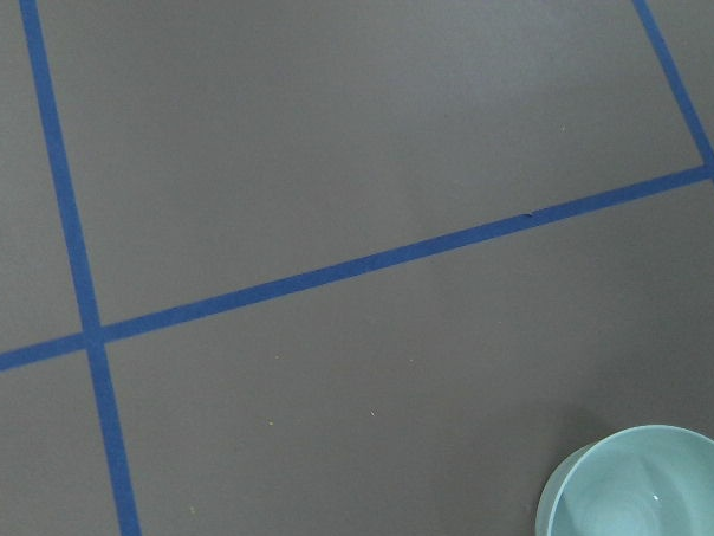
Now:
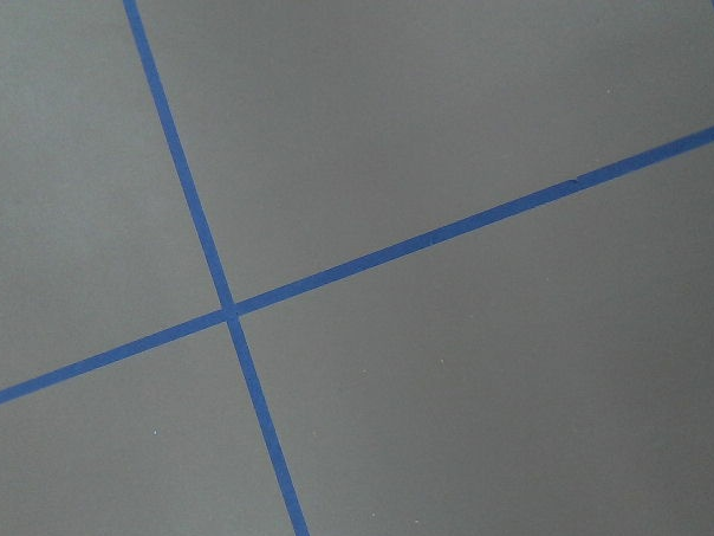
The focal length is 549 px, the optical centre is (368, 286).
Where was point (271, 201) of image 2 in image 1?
[170, 201]
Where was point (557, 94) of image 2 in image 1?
[512, 123]
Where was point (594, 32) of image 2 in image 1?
[549, 68]
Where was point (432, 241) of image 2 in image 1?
[368, 268]
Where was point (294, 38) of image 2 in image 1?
[223, 23]
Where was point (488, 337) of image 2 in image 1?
[430, 388]
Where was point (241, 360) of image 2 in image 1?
[101, 404]
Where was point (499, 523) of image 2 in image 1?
out of view
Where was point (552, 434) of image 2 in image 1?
[502, 514]
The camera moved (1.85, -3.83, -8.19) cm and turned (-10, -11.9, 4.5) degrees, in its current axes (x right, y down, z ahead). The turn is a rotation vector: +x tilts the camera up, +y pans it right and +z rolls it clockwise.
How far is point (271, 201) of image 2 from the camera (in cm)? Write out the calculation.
Match in image 1: (170, 201)
Lens distortion: small
Without the rotation = (170, 201) rotated by (10, 11.9, -4.5) degrees = (277, 118)
Disparity in y = 118 - 201 = -83 px
Pixels from centre = 118 - 286 = -168 px
Depth = (focal length * move down - pixels from centre * move ahead) / disparity = (549 * (-3.83) - (-168) * (-8.19)) / (-83) = (-2102.67 - 1375.92) / (-83) = -3478.59 / (-83) = 41.9 cm
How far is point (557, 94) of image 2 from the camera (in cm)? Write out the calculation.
Match in image 1: (512, 123)
Lens distortion: small
Without the rotation = (512, 123) rotated by (10, 11.9, -4.5) degrees = (640, -25)
Disparity in y = -25 - 94 = -119 px
Pixels from centre = -25 - 286 = -311 px
Depth = (focal length * move down - pixels from centre * move ahead) / disparity = (549 * (-3.83) - (-311) * (-8.19)) / (-119) = (-2102.67 - 2547.09) / (-119) = -4649.76 / (-119) = 39.1 cm
